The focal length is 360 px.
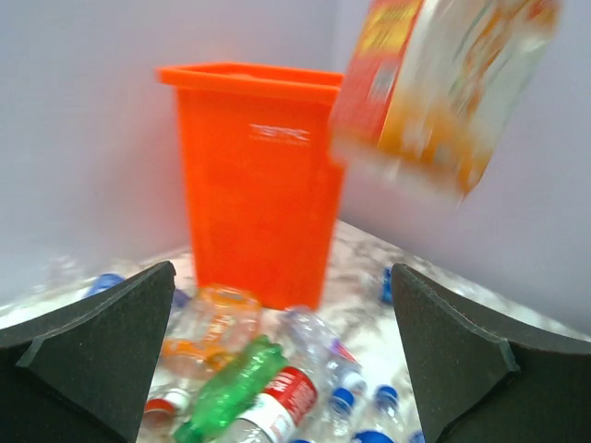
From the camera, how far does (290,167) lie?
0.508m

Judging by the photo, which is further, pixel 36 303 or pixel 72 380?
pixel 36 303

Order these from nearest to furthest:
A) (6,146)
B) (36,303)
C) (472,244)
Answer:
(6,146)
(36,303)
(472,244)

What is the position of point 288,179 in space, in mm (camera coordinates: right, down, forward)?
(-14, -66, 517)

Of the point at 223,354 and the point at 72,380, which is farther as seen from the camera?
the point at 223,354

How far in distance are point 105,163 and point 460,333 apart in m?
0.669

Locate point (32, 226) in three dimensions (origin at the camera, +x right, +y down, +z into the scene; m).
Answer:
(-0.431, 0.001, 0.580)

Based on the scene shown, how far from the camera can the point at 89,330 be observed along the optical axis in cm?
8.8

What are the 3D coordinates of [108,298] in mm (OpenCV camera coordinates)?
(-55, 21, 104)

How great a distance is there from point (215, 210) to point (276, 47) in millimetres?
439

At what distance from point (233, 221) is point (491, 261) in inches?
21.83

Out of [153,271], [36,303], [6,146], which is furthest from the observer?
[36,303]

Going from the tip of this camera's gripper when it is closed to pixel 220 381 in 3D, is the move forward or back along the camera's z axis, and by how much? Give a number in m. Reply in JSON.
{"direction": "forward", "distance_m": 0.289}

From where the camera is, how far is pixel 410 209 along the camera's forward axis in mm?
872

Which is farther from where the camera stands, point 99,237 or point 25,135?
point 99,237

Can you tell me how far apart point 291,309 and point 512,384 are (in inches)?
21.38

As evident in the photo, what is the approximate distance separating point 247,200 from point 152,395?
29.3 cm

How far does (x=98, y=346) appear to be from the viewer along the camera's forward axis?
92 millimetres

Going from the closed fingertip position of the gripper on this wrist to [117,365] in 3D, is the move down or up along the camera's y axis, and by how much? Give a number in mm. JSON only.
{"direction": "down", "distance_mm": 21}

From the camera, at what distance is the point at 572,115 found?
60.7 cm

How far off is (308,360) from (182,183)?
0.436 m

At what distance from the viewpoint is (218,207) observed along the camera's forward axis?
1.843 ft

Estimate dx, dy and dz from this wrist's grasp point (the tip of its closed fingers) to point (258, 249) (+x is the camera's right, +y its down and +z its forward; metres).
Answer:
(-0.058, 0.019, 0.436)

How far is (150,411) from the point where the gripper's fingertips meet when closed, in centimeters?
35.5

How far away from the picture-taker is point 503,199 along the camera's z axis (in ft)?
2.355

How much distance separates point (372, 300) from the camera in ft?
2.244

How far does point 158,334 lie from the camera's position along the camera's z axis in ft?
0.433
